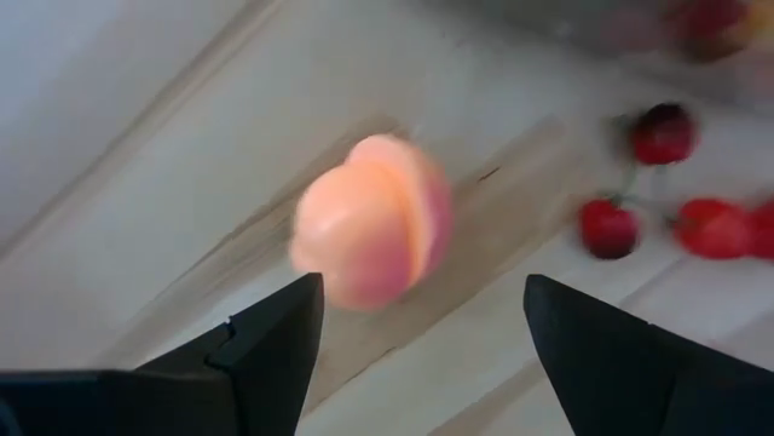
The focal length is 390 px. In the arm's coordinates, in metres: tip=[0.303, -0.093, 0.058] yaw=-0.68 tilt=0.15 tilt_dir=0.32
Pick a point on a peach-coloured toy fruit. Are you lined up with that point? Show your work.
Peach-coloured toy fruit: at (371, 229)
Spot straight below the gripper: (417, 268)
Offset right in the image ≈ -0.014 m
Offset up in the image ≈ 0.013 m
Image right, in the arm's axes = (cos(yaw), sin(yaw)) = (cos(-0.68), sin(-0.68)) = (0.778, -0.629)
Image up, in the arm's axes = (-sin(yaw), cos(yaw)) = (0.629, 0.778)
Move = offset right · image right + offset up · image up = -0.014 · (0.778, -0.629) + 0.013 · (0.629, 0.778) = (-0.003, 0.019) m
Goal = tip + move = (0.303, -0.093) + (-0.003, 0.019) = (0.300, -0.074) m
Distance to move = √((-0.003)² + 0.019²) = 0.019 m
Lined up (within 0.02 m)? 0.019 < 0.02, so yes
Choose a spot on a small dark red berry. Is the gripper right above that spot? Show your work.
Small dark red berry: at (662, 133)
Spot straight below the gripper: (417, 268)
Offset right in the image ≈ 0.093 m
Offset up in the image ≈ 0.043 m
Image right, in the arm's axes = (cos(yaw), sin(yaw)) = (cos(-0.68), sin(-0.68)) = (0.778, -0.629)
Image up, in the arm's axes = (-sin(yaw), cos(yaw)) = (0.629, 0.778)
Move = offset right · image right + offset up · image up = 0.093 · (0.778, -0.629) + 0.043 · (0.629, 0.778) = (0.099, -0.025) m
Goal = tip + move = (0.303, -0.093) + (0.099, -0.025) = (0.402, -0.118) m
Distance to move = √(0.099² + (-0.025)²) = 0.102 m
Lined up (within 0.02 m)? 0.102 ≥ 0.02, so no
